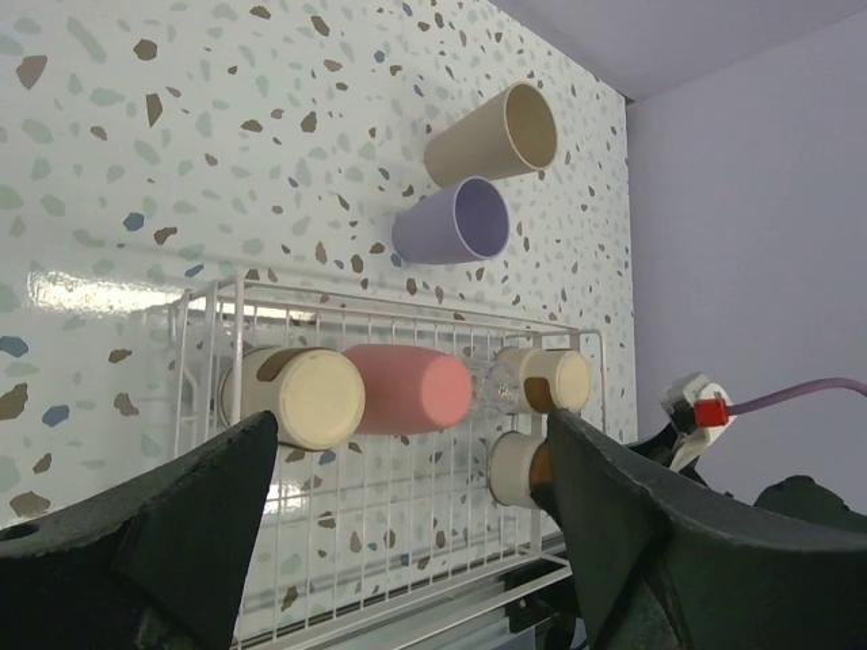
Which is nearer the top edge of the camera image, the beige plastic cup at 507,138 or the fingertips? the beige plastic cup at 507,138
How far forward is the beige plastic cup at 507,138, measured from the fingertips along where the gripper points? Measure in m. 0.382 m
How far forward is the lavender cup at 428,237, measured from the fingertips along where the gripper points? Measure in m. 0.319 m
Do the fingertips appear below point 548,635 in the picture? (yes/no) no
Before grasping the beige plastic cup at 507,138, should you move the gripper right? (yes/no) yes
